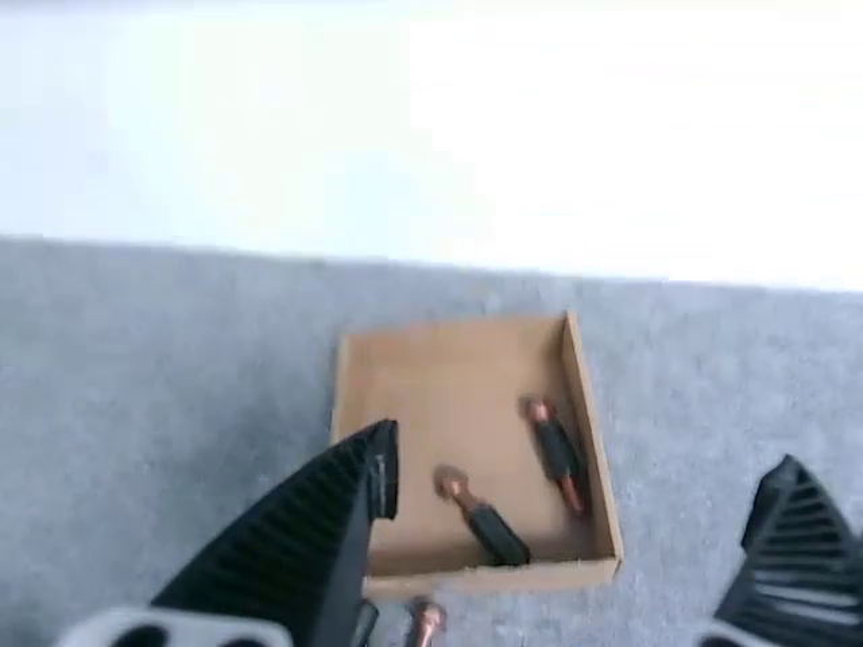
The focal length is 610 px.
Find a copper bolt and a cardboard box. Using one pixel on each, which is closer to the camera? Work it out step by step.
Copper bolt: at (429, 613), depth: about 32.5 cm
Cardboard box: at (453, 380), depth: about 42.3 cm
Compare the depths: 32.5 < 42.3
Answer: copper bolt
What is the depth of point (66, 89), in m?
0.415
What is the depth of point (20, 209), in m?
0.535
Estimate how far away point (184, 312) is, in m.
0.495
